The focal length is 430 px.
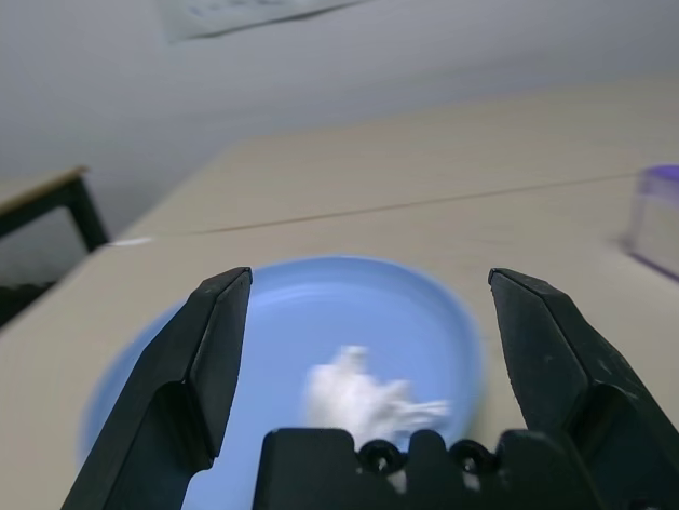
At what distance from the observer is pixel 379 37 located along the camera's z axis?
118.8cm

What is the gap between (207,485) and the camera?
175 mm

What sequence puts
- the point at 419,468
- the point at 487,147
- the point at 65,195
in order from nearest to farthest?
the point at 419,468 → the point at 487,147 → the point at 65,195

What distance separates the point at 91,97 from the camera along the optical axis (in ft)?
4.616

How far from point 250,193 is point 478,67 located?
0.896 meters

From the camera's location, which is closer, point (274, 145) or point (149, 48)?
point (274, 145)

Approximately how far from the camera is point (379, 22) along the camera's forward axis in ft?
3.839

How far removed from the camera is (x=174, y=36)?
1278 mm

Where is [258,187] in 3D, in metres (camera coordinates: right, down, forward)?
(-0.117, -0.099, 0.620)

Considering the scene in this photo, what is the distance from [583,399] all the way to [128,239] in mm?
524

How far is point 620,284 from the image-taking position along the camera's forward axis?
268 millimetres

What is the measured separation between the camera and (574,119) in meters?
0.672

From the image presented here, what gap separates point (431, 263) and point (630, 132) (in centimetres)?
42.0

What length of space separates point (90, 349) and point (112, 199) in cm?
148.1

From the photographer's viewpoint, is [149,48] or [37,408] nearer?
[37,408]

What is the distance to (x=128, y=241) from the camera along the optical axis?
0.502 m

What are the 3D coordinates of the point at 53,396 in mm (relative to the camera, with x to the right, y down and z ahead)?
(-177, 87, 260)

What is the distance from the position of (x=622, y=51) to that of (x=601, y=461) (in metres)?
1.386

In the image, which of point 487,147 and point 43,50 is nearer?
point 487,147

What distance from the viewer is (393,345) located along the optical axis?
0.756ft

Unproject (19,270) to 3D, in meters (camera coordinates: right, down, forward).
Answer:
(-1.452, 0.071, 1.917)

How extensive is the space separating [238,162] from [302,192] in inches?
12.00

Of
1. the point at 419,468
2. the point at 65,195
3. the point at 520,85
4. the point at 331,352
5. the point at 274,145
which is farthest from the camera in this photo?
the point at 520,85
